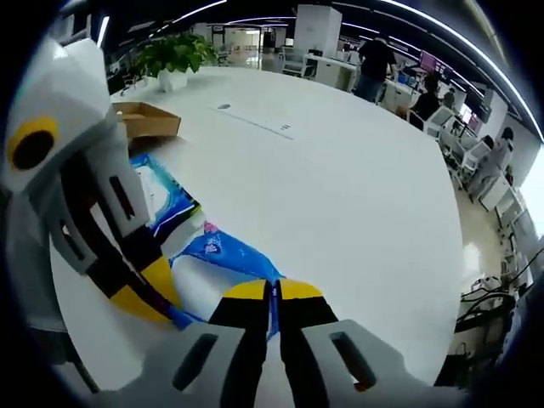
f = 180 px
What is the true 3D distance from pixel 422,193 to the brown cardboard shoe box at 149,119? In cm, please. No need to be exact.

That's roughly 56 cm.

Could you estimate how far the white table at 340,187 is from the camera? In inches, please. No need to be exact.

Approximately 11 in.

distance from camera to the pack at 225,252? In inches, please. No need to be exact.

Somewhere near 6 in.

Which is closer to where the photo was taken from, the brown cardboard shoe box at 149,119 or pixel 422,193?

It looks like the brown cardboard shoe box at 149,119 is nearer.

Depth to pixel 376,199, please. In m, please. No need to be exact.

Roughly 0.26 m.

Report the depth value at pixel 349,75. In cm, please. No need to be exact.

That's 242 cm.

